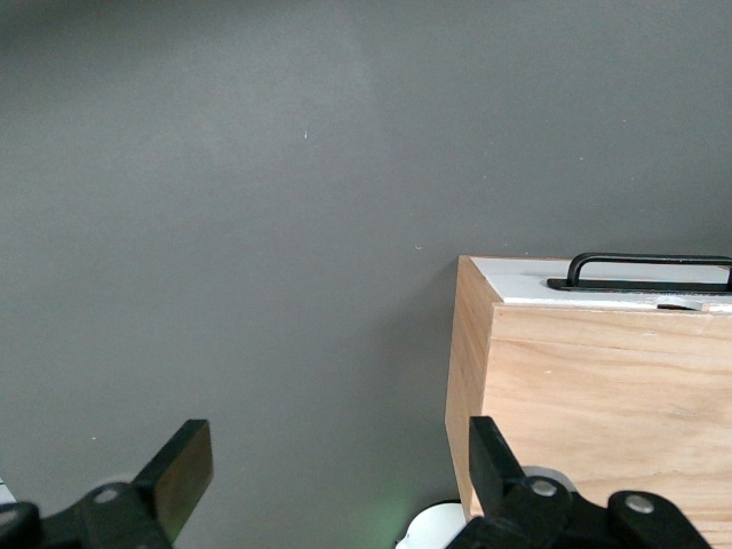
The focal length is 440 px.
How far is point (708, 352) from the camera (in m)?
0.394
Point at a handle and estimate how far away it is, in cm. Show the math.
Pixel: (573, 283)
Edges: (639, 292), (640, 254)
Apparent size = √((640 − 639)² + (292 − 254)²) = 38 px
Actual size ≈ 3.8 cm
Distance from the camera = focal length × actual size / apparent size = 440 × 3.8 / 38 = 44.0 cm
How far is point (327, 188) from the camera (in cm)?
57.5
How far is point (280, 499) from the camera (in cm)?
71.5
